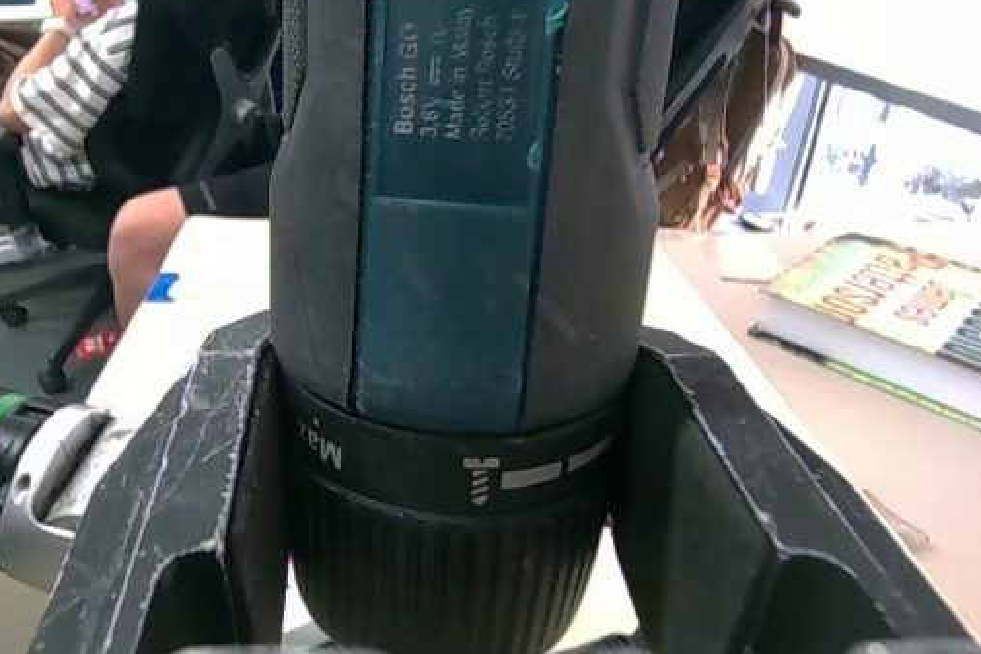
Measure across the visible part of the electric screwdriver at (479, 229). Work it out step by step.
Real size ≈ 3.4 cm
Endpoints: (274, 222), (651, 236)
Apparent size = √((651 − 274)² + (236 − 222)²) = 377 px
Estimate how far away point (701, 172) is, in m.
1.357
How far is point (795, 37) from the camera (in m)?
1.283
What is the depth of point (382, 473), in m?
0.070
